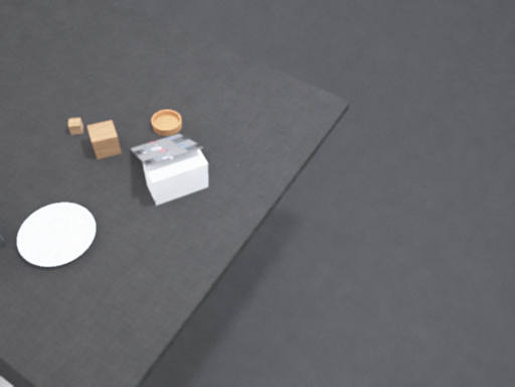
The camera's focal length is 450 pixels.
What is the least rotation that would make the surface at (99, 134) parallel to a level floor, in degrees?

1

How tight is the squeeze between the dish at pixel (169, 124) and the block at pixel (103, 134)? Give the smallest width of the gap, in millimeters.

86

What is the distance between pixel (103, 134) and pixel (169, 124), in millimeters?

163

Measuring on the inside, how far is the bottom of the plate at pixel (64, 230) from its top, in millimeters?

9

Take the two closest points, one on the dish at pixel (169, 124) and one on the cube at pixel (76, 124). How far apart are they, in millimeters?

159

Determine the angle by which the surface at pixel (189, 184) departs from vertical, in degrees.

0

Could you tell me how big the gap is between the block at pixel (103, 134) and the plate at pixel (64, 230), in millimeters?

132

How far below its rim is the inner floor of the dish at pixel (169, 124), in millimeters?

15

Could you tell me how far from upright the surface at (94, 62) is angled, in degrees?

90

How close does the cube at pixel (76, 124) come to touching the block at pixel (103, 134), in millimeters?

40

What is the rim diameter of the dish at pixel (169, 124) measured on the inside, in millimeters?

63

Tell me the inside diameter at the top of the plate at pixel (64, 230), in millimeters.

136

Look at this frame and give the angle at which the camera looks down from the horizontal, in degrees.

53

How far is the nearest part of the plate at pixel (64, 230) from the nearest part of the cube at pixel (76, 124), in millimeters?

205

